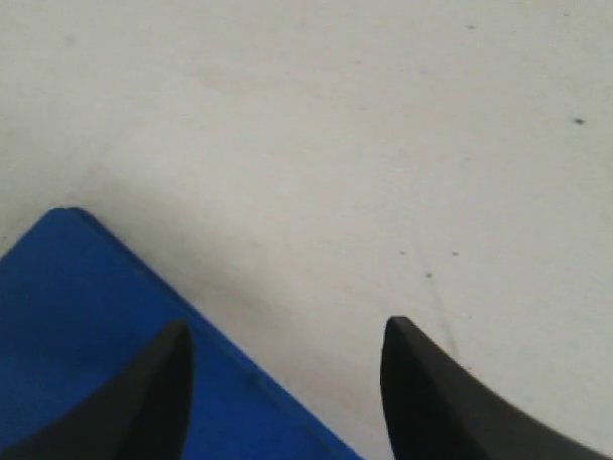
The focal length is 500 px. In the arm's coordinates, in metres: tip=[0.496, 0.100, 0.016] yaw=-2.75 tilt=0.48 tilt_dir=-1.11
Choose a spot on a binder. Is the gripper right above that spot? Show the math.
Binder: pixel (59, 323)
Going straight down, the gripper lands at: (287, 342)
Offset right in the picture ~ -0.062 m
Offset up in the picture ~ 0.005 m
Picture right, in the arm's axes = (cos(yaw), sin(yaw)) = (cos(-2.75), sin(-2.75)) = (-0.924, -0.382)
Picture up, in the arm's axes = (-sin(yaw), cos(yaw)) = (0.382, -0.924)
Move = offset right * picture right + offset up * picture up = -0.062 * (-0.924, -0.382) + 0.005 * (0.382, -0.924) = (0.059, 0.019) m
New position = tip + move = (0.496, 0.100) + (0.059, 0.019) = (0.555, 0.119) m
Distance to move = sqrt(0.059**2 + 0.019**2) = 0.062 m
Lined up (within 0.02 m)? 0.062 >= 0.02, so no
